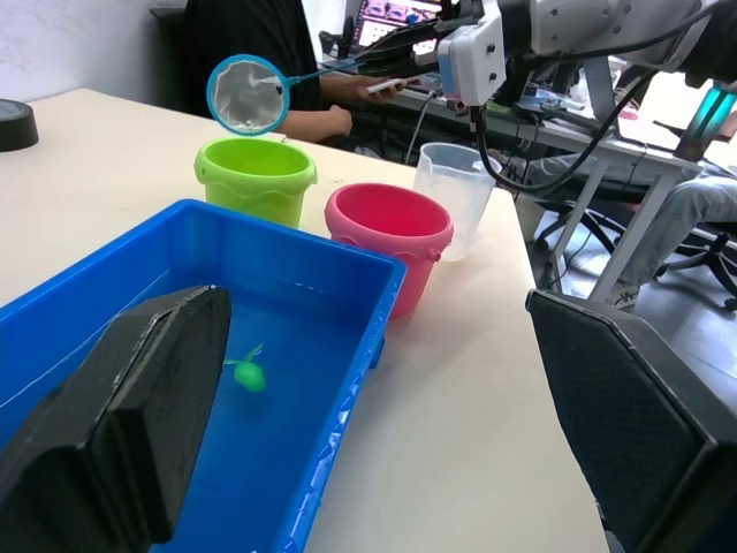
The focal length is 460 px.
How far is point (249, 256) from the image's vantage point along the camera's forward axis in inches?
13.60

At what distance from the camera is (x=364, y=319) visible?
0.339 meters

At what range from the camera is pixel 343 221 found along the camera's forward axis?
335 mm

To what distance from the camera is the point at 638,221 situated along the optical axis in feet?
3.790

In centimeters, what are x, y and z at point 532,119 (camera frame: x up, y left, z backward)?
(38.3, -39.3, -107.8)

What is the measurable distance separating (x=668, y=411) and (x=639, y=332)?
0.59 inches

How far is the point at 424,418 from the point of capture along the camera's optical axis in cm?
29.3

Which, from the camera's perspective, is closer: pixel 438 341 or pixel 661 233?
pixel 438 341

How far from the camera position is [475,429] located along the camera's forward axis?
0.294 meters

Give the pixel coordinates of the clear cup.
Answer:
(457,197)

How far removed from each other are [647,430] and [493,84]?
0.899 ft

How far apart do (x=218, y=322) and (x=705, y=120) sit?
1.222 m

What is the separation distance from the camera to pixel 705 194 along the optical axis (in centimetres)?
146.6

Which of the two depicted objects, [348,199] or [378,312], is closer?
[378,312]

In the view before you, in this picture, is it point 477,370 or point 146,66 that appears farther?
point 146,66

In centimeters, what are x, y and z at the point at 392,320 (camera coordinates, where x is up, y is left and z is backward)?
(-3.6, -1.9, -38.1)

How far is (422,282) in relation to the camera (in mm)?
368

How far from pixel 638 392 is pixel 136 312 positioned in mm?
76
